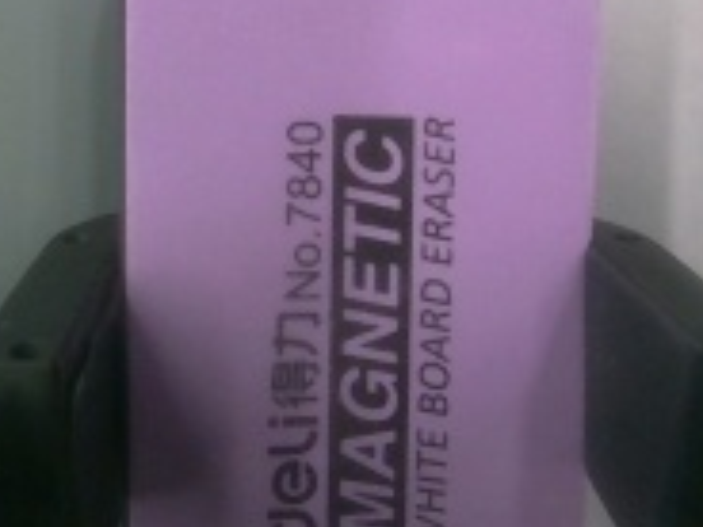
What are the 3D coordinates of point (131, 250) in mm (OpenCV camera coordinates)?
(-20, -1, 76)

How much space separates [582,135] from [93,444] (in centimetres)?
5.5

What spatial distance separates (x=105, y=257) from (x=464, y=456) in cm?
4.1

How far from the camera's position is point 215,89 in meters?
0.08

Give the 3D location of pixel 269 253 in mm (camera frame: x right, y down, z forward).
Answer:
(-8, -1, 78)

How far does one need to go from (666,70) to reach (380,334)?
0.09 meters

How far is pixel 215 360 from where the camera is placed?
0.253 ft

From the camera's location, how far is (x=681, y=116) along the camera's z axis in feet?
0.47

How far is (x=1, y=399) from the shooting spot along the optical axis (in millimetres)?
64

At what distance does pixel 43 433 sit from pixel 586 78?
60mm

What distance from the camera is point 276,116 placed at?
0.253 feet

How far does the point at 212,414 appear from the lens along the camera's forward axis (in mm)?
77

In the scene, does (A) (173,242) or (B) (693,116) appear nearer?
(A) (173,242)

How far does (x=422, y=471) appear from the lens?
81 millimetres

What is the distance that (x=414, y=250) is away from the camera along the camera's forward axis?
8.1 centimetres

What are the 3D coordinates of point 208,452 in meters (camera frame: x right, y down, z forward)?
(-0.014, 0.018, 0.077)

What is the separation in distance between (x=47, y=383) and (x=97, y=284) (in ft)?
0.05

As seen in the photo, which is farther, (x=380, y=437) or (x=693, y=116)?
(x=693, y=116)

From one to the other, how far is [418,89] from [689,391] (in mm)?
35

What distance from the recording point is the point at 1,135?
0.14 metres

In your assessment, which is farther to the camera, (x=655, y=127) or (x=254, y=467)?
(x=655, y=127)
